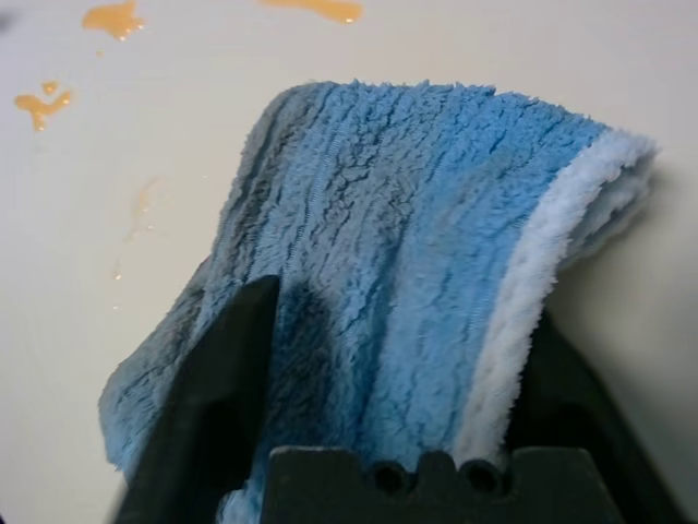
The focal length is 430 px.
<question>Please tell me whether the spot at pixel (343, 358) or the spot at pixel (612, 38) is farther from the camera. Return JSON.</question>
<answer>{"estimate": "spot at pixel (612, 38)"}</answer>
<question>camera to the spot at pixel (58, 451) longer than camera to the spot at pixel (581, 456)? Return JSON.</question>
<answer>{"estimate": true}</answer>
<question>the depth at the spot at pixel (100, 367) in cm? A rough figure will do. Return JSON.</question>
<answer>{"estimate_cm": 18}</answer>
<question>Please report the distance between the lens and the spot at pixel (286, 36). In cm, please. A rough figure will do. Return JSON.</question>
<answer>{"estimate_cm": 19}</answer>
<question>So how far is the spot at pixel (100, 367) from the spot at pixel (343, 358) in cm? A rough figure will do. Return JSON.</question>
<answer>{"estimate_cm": 13}</answer>
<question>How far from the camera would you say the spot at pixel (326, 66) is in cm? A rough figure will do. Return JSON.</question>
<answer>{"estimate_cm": 17}</answer>
